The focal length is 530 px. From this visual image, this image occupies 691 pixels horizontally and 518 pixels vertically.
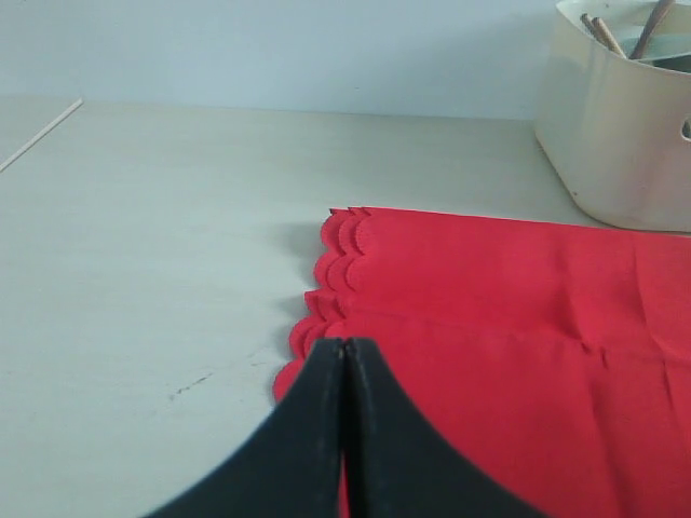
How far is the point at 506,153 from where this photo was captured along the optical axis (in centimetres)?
59.6

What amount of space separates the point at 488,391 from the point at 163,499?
0.626 feet

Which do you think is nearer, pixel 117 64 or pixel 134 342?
pixel 134 342

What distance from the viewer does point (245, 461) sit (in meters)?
0.070

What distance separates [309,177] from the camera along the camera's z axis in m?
0.542

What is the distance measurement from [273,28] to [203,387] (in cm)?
43.8

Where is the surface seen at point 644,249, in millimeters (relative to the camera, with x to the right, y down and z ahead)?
(246, 12, 439)

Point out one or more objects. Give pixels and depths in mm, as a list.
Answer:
- cream bin [621, 141]: 444 mm

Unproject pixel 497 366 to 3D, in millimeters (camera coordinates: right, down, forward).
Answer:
(98, 83, 339)

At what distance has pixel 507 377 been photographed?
333 mm

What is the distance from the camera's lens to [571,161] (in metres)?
0.519

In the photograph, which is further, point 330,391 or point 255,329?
point 255,329

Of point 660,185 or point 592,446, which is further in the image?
point 660,185

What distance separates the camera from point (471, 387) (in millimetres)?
325

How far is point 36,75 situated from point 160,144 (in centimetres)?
21.4

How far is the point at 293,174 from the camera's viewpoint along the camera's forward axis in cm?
54.5

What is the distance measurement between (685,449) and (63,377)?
366mm

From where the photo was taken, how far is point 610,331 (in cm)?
36.6
